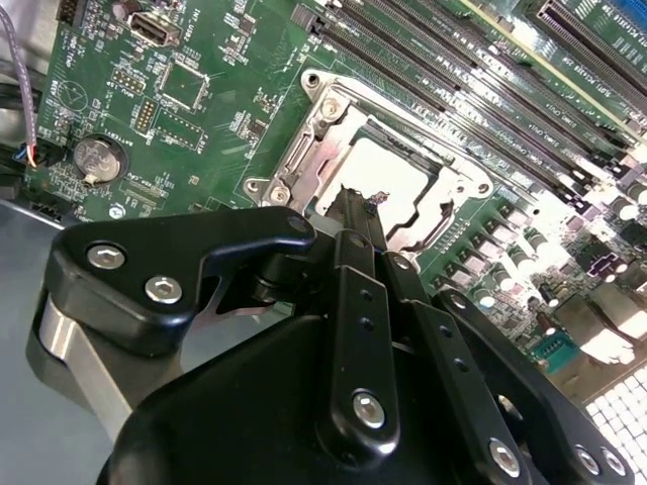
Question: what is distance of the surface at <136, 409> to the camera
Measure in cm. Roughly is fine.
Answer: about 6 cm

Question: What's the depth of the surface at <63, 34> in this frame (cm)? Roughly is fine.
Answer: about 16 cm

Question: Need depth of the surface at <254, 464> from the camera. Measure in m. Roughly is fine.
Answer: about 0.06 m

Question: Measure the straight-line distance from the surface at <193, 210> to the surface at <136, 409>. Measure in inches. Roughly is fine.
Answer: about 6 in

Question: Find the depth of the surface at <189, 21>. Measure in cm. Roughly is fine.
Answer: about 15 cm

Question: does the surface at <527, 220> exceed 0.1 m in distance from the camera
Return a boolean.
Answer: true

